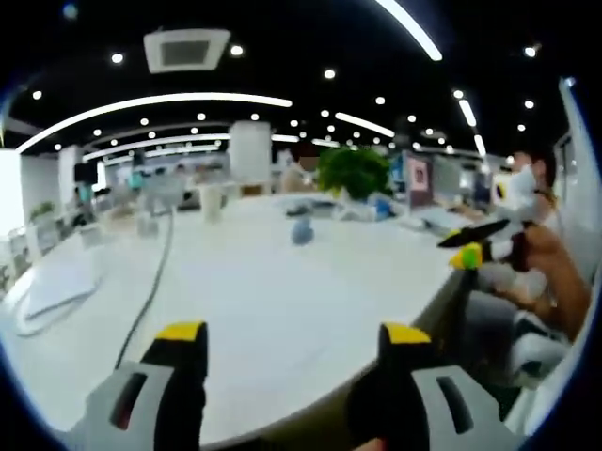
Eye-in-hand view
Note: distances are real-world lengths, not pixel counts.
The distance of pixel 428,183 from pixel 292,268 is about 833 mm.
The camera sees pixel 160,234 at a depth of 525 mm.
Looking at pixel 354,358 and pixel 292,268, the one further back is pixel 292,268.
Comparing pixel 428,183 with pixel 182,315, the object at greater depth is pixel 428,183.
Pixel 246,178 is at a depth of 5121 mm.
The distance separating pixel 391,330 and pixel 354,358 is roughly 98 mm.
